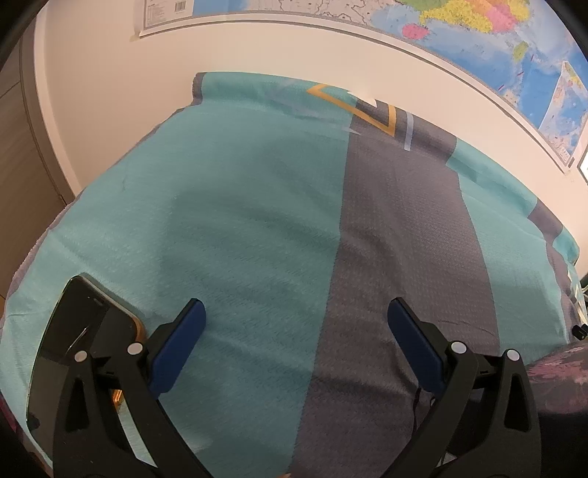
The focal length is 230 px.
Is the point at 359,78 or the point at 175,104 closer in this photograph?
the point at 359,78

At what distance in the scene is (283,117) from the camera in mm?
279

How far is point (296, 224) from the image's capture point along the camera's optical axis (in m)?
0.160

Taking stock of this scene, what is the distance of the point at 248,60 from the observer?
0.272 m

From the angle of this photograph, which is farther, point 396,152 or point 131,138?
point 131,138

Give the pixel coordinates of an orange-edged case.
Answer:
(77, 331)

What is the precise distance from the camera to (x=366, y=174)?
0.211m

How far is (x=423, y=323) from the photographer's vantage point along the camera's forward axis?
0.267 ft

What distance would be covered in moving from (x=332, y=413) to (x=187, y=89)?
19.19 inches

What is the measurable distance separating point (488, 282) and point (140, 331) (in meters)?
0.270

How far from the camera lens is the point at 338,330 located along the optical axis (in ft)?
0.385

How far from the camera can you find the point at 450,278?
150mm

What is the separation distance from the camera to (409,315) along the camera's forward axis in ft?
0.291

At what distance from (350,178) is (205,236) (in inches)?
5.44

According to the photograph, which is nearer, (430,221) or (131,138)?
(430,221)

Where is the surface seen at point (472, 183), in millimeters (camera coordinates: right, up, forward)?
(293, 89, 283)

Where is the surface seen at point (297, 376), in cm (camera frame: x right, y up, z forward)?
(0.1, -7.0, 9.9)

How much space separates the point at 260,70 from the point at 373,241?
1.027 feet
